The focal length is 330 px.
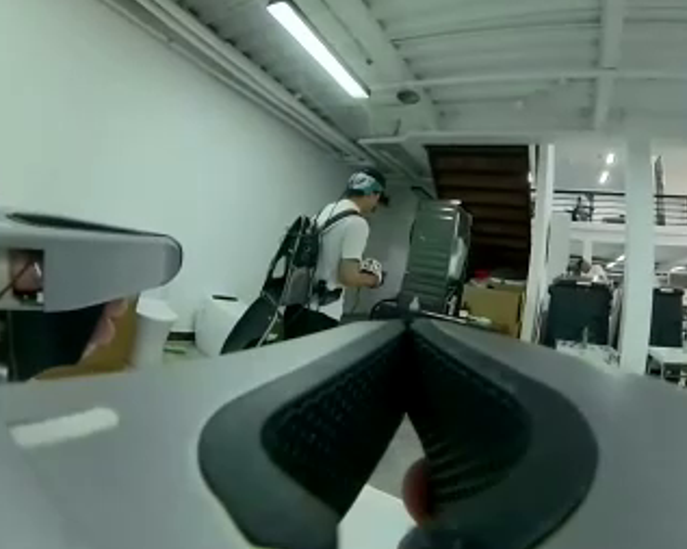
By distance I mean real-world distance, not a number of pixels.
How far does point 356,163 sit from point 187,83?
2.592 metres

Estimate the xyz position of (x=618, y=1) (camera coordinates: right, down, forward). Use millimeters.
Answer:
(1411, -1312, 902)

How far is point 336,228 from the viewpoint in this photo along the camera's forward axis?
173.0 cm

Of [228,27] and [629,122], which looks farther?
[228,27]

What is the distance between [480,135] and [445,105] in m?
0.482

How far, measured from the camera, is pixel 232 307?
3.191 meters

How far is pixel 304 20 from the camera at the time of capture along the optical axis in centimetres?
166.6

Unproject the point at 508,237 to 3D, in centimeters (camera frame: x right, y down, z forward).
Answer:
(221.8, -40.5, 412.8)

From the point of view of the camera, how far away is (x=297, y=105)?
302.6 centimetres

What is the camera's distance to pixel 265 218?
12.168 feet

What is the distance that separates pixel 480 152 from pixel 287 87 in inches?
95.04

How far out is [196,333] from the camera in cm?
325.7

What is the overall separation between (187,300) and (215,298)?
0.868ft

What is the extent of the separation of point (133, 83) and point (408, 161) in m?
3.436

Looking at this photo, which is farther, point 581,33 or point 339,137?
point 339,137

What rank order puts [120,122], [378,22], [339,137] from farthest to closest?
[339,137], [120,122], [378,22]

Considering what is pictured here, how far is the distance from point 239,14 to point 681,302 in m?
4.723

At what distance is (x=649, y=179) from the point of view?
6.510ft

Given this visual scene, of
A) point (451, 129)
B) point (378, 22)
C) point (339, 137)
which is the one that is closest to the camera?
point (378, 22)

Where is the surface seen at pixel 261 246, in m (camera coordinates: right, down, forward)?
(-0.921, -0.289, 3.755)

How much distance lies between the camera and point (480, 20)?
5.237 ft

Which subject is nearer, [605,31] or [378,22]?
[605,31]

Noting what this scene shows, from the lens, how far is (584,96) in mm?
2015
